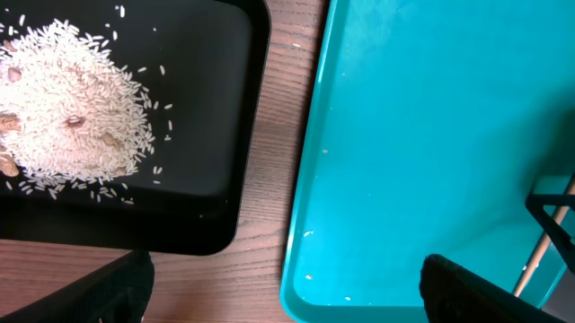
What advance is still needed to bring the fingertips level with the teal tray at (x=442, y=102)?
About 0.165 m
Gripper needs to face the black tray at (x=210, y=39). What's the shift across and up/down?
0.053 m to the left, 0.060 m up
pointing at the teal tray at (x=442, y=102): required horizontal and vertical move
0.127 m to the right, 0.011 m up
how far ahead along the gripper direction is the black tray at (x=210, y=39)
About 0.145 m
